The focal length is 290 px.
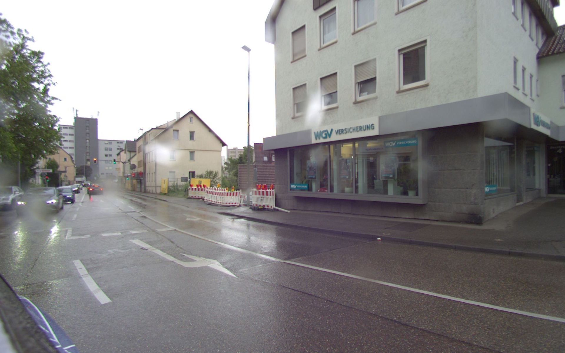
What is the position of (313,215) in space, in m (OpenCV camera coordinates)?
(1.51, 1.69, 12.67)

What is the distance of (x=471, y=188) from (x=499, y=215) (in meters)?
1.74

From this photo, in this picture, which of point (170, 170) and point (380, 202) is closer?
point (380, 202)

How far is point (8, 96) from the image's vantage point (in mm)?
22537

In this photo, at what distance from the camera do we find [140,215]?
51.7ft

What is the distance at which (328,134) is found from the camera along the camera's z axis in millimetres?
12198

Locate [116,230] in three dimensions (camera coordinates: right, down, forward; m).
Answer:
(-5.58, 1.85, 10.10)

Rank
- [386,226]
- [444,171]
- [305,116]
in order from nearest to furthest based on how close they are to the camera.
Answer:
1. [444,171]
2. [386,226]
3. [305,116]

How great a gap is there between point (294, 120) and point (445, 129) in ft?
23.8

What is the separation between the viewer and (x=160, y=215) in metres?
40.1

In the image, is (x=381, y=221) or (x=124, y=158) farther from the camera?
(x=124, y=158)

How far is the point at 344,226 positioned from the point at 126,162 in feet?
231

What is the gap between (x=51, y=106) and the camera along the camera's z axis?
28.8m

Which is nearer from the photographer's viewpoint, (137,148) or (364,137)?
(364,137)

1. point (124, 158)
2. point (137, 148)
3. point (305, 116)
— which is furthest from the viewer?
point (124, 158)

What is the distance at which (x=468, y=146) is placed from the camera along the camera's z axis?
28.8ft

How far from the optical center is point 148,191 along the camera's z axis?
45799 mm

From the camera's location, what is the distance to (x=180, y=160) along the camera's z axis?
41.8 metres

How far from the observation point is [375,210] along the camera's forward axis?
11.2 m

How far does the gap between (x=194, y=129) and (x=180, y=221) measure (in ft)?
42.9

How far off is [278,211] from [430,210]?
7.23m

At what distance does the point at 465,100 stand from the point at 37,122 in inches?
1104

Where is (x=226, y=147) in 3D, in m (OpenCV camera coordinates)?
(-8.10, -4.21, 45.61)
